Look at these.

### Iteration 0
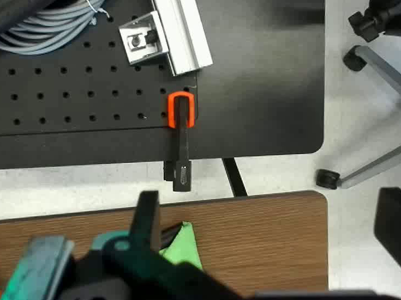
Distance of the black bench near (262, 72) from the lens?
0.468 m


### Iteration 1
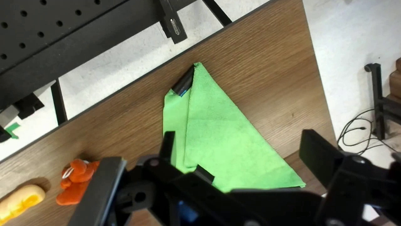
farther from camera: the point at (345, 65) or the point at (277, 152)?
the point at (345, 65)

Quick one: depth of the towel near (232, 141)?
0.408 m

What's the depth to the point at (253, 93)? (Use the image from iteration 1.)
0.384 m

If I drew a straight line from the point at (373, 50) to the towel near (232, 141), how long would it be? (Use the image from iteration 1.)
1.231 m

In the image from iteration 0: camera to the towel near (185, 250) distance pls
0.466 m

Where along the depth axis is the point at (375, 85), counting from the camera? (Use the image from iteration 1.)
1.243 m

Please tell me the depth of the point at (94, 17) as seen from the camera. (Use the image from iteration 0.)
0.424 m

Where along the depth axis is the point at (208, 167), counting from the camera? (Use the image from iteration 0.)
1.281 m

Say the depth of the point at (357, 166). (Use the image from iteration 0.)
1.334 m

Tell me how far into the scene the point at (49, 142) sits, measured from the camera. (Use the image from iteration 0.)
0.439 m

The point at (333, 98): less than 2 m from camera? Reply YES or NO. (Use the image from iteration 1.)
YES

